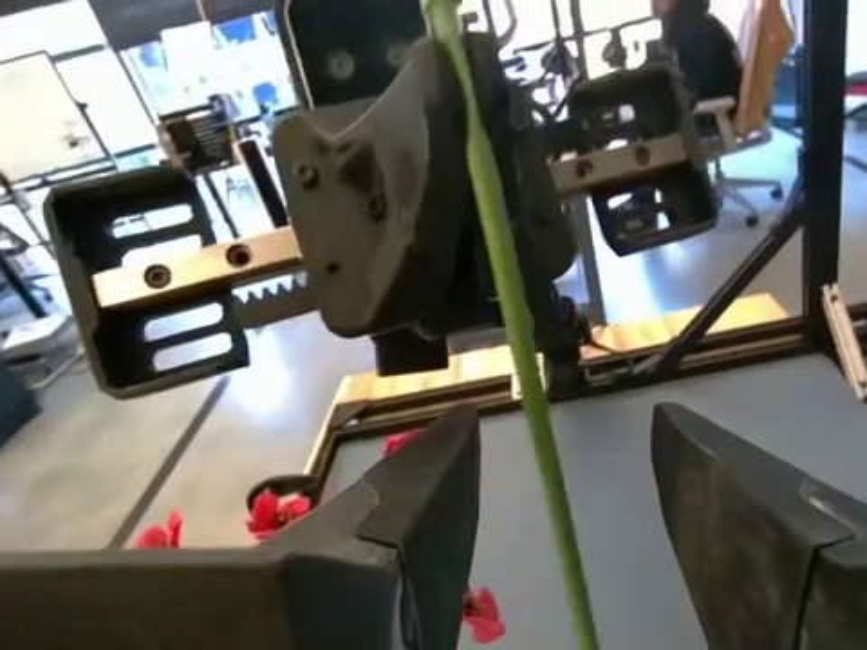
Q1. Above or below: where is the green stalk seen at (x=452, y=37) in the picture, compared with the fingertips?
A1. Above.

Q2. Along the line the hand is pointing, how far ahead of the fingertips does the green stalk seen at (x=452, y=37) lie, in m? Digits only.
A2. 0.018

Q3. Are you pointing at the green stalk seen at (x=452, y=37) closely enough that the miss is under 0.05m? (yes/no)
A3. No.

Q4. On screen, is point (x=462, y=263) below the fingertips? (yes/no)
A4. No.

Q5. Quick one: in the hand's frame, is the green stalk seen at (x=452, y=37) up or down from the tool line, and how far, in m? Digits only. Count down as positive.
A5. -0.069

